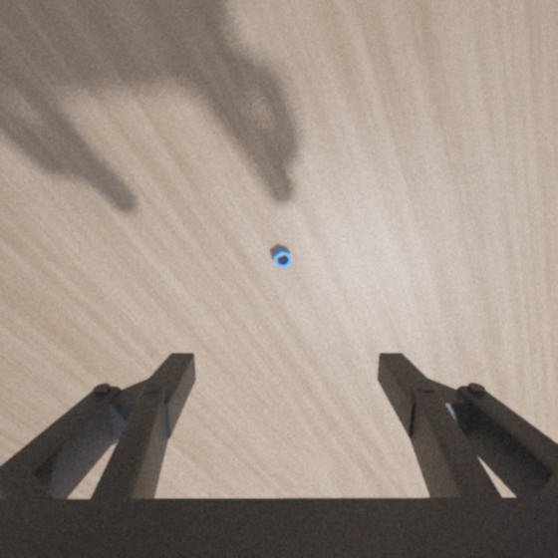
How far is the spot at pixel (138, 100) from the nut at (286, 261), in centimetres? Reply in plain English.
Straight-line distance, the spot at pixel (138, 100) to the nut at (286, 261): 10.6 cm.

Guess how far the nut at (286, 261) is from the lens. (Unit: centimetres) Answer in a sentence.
Along the camera's viewing axis, the nut at (286, 261) is 19.0 cm out.

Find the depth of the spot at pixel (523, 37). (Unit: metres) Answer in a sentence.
The camera is separated from the spot at pixel (523, 37) by 0.144 m.

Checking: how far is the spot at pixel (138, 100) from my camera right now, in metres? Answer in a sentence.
Measured from the camera, the spot at pixel (138, 100) is 0.145 m away.

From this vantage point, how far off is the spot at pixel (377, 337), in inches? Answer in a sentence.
The distance between the lens and the spot at pixel (377, 337) is 9.0 in.

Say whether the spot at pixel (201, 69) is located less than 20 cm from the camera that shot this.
Yes.

